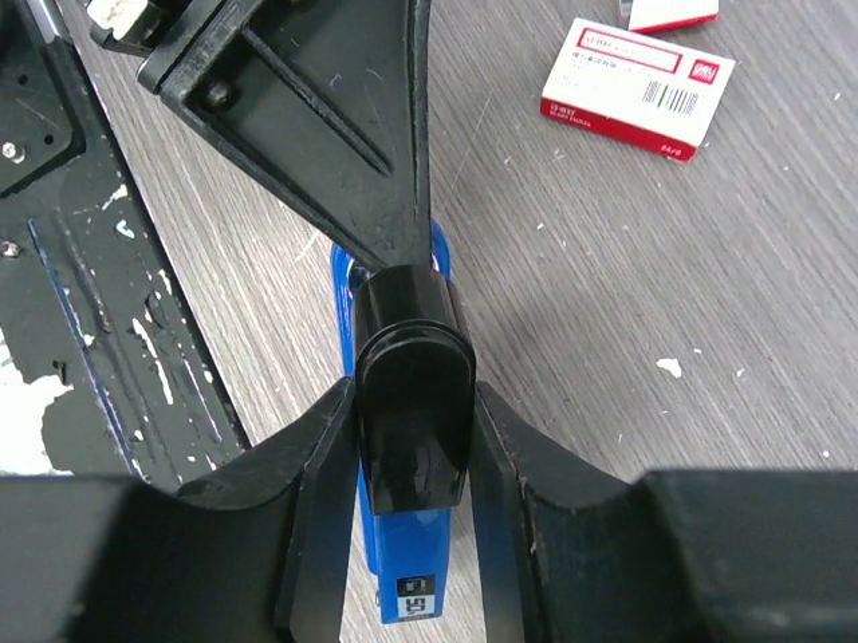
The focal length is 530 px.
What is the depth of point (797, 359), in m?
0.214
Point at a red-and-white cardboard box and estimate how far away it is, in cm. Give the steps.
Position in the image: (638, 90)
Opposite edges: (556, 61), (713, 113)
Span in pixels = √((713 − 556)² + (113 − 61)²) = 165 px
Physical span ≈ 6.7 cm
Depth = focal length × physical span / span in pixels = 530 × 6.7 / 165 = 21.5 cm
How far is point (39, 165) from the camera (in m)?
0.285
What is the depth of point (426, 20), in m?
0.126
